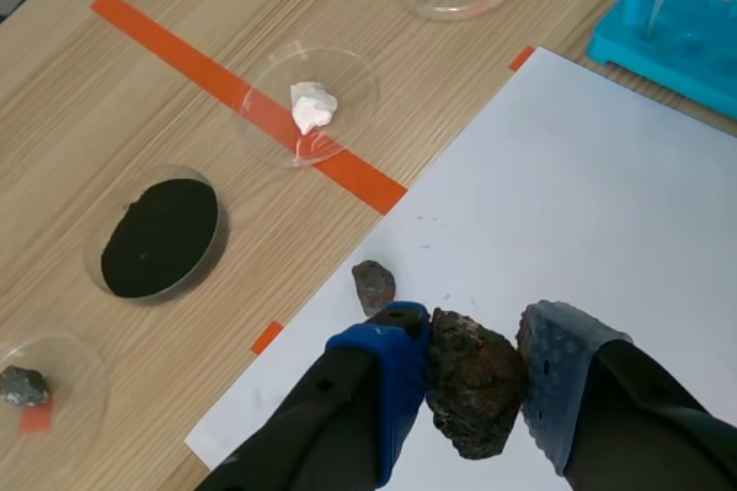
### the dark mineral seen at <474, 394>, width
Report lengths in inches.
0.9 inches

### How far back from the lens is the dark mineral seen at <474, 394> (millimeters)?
139 millimeters

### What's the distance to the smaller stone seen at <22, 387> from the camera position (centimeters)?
30.2 centimeters

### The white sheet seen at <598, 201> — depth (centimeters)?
29.1 centimeters

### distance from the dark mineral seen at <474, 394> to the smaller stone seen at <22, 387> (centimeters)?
28.0 centimeters

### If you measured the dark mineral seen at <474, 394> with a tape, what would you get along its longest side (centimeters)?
3.5 centimeters

